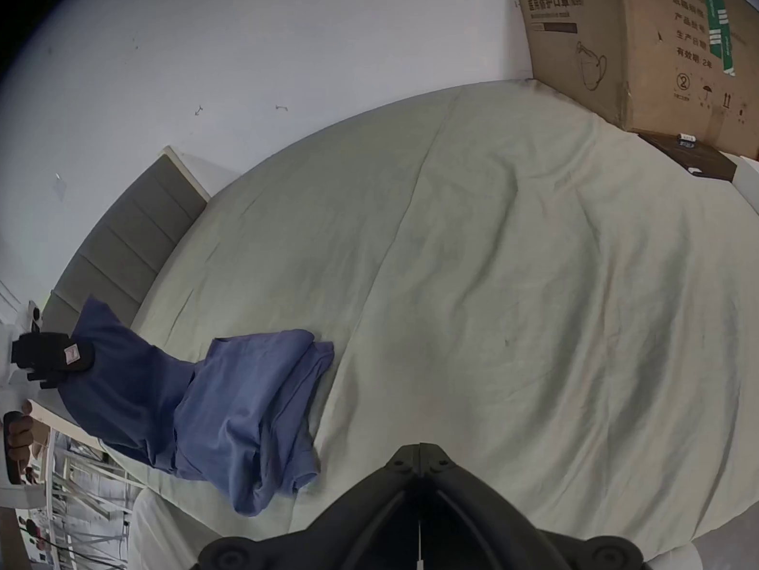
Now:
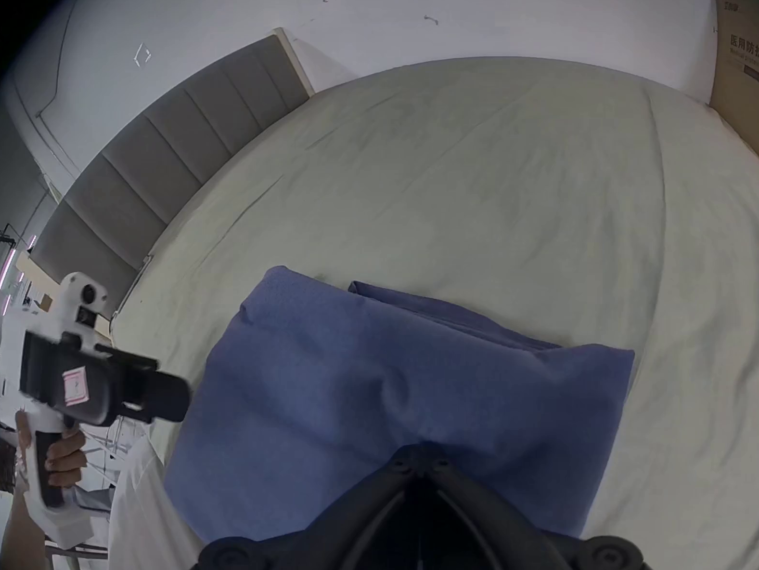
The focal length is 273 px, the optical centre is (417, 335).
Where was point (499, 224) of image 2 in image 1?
[296, 281]
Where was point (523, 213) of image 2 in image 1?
[308, 268]
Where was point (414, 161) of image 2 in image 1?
[262, 255]
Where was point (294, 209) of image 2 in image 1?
[205, 308]
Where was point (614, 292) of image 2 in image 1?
[347, 291]
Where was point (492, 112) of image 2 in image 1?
[311, 194]
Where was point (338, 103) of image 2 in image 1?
[225, 209]
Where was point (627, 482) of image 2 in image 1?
[356, 385]
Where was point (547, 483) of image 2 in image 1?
[305, 394]
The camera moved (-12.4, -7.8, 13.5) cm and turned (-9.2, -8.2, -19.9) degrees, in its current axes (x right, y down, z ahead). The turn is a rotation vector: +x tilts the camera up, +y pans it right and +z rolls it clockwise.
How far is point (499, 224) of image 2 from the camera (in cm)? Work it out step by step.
Match in image 1: (296, 281)
Lens distortion: too large to triangulate
Estimated depth ≈ 17.8 cm
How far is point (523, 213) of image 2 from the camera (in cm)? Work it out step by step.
Match in image 1: (308, 268)
Lens distortion: too large to triangulate
Estimated depth ≈ 17.7 cm
